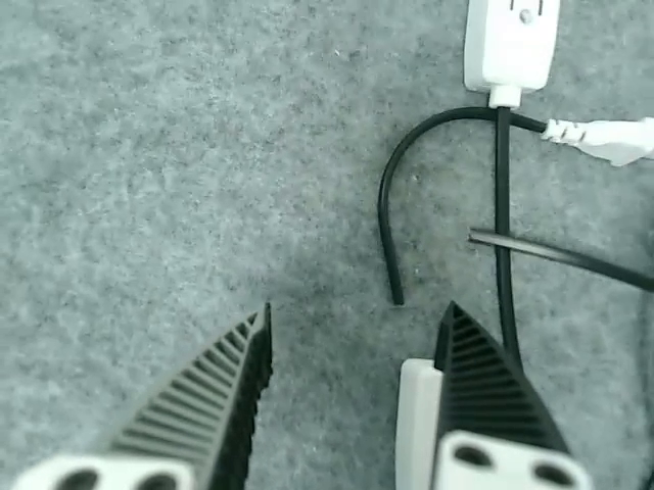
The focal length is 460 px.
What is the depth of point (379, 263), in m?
0.173
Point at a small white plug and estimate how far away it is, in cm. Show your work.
Location: (509, 33)
Endpoints: (465, 51), (551, 55)
Apparent size = √((551 − 465)² + (55 − 51)²) = 86 px
Actual size ≈ 3.2 cm
Distance = focal length × actual size / apparent size = 460 × 3.2 / 86 = 17.1 cm
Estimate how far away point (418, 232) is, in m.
0.177
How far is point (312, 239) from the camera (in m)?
0.170
